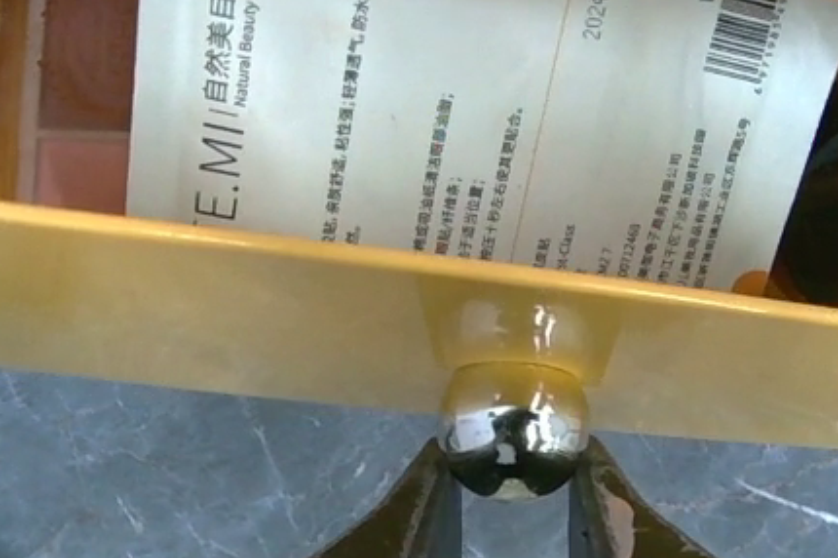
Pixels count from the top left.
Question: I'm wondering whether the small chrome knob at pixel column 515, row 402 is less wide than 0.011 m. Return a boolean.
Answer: False

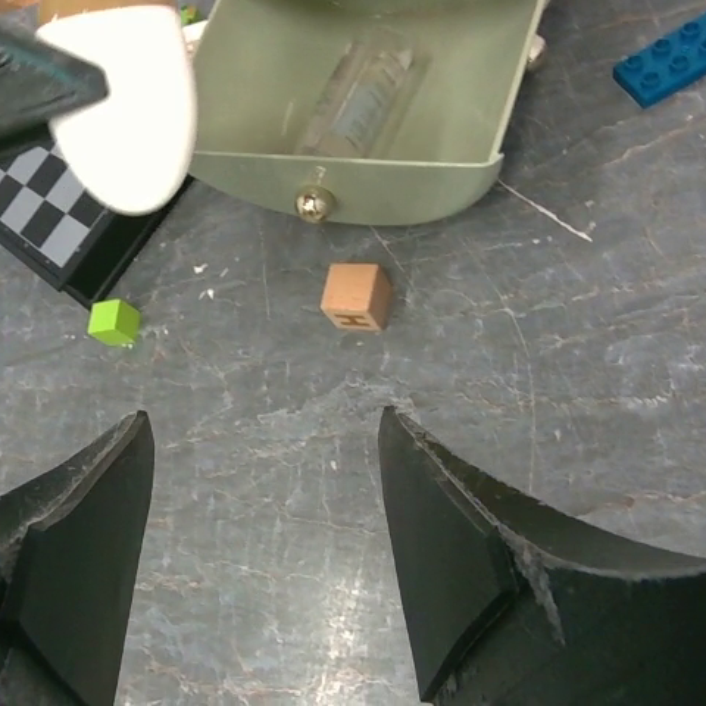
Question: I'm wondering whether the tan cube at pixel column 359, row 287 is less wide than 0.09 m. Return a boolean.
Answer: True

